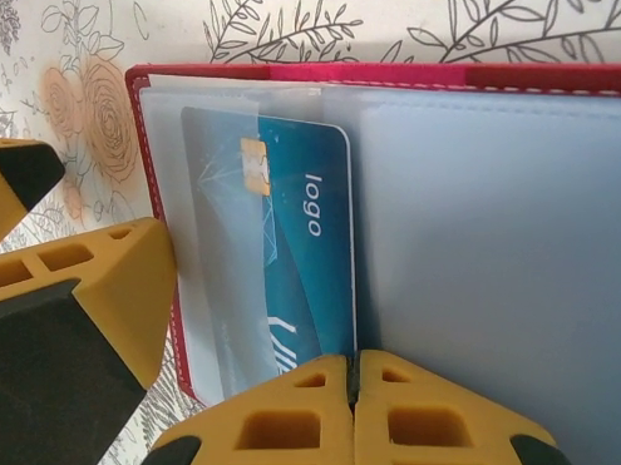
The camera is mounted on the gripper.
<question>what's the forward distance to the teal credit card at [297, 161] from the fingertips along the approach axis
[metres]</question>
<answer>About 0.019 m.</answer>
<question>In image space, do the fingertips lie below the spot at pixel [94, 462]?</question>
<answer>No.</answer>
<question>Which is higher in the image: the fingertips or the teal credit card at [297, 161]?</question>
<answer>The teal credit card at [297, 161].</answer>
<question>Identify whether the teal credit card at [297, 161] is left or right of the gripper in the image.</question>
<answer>Left.</answer>
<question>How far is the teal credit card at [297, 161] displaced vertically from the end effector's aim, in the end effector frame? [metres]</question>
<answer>Up: 0.037 m.</answer>
